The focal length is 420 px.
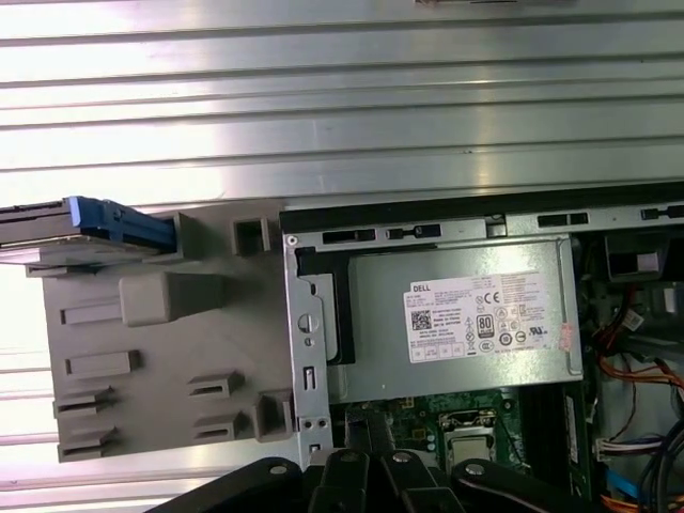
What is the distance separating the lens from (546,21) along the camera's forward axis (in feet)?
1.298

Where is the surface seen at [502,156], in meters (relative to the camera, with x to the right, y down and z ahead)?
(0.148, -0.097, 0.390)

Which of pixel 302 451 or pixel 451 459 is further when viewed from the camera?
pixel 451 459

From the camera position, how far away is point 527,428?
1.181 feet

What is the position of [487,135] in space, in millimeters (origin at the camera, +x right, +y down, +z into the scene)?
(135, -117, 391)

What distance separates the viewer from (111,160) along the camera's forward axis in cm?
38.2

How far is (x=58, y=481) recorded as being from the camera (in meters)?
0.370

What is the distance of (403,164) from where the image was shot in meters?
0.388

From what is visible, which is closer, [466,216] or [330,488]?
[330,488]

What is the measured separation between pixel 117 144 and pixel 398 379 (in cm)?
33.1

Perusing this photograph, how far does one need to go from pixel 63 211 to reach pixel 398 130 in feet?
0.904

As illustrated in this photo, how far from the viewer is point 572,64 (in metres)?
0.395

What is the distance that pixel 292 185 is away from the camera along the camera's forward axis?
38.4 centimetres

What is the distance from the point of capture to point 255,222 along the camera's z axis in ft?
1.120

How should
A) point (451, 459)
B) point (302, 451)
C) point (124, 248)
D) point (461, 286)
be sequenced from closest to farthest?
point (302, 451) → point (461, 286) → point (124, 248) → point (451, 459)

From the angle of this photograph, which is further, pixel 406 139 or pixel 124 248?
pixel 406 139

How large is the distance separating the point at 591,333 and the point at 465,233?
0.658 ft

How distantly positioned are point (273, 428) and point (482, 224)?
0.238 m

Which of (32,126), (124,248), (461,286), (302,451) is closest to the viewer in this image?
(302,451)

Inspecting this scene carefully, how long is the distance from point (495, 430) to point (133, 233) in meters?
0.323

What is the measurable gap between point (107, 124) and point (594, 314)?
1.509 feet

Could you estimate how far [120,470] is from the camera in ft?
1.216

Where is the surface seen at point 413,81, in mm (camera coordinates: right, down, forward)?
(65, -167, 391)
